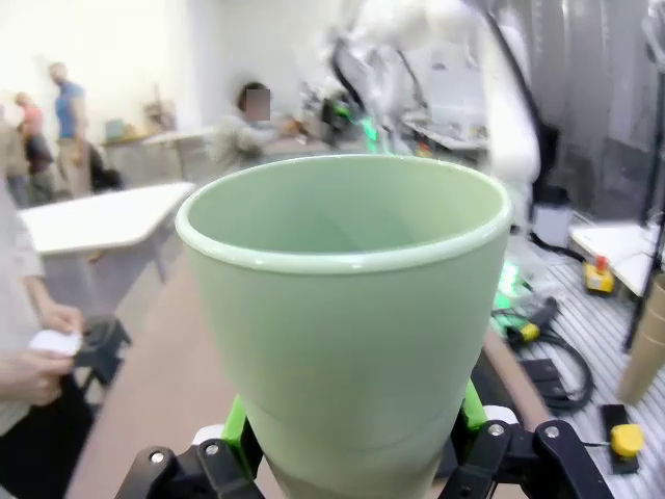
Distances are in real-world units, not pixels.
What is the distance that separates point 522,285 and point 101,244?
1.167m

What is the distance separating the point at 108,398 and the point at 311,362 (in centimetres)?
53.5

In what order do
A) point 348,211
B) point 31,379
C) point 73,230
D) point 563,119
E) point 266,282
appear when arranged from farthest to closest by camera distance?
point 563,119 → point 73,230 → point 31,379 → point 348,211 → point 266,282

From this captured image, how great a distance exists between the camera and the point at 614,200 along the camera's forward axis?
2796 millimetres

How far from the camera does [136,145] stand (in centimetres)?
367.7

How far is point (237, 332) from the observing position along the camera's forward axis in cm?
7.1

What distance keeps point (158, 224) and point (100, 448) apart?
0.868 m

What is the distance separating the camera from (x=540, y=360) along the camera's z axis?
2.156ft

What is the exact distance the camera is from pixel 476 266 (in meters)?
0.065

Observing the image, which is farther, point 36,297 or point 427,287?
point 36,297

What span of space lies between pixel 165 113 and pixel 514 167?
4.201m

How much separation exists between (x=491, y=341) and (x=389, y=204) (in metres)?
0.480

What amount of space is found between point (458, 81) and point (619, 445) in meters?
2.111

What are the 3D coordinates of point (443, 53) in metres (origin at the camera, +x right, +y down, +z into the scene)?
(1.488, -2.716, 4.451)

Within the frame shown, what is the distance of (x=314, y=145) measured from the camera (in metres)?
2.069

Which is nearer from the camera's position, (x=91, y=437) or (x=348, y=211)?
(x=348, y=211)

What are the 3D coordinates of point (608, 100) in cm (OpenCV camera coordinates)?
(250.3, -140.7, 257.0)

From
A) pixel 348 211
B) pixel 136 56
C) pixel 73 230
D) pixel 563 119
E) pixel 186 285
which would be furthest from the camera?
pixel 136 56

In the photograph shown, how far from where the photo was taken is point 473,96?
6.641ft

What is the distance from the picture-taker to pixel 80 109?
251.4 centimetres

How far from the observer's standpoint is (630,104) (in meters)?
2.285

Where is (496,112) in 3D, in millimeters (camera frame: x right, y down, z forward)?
(340, -296, 699)

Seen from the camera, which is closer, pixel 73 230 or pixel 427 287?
pixel 427 287
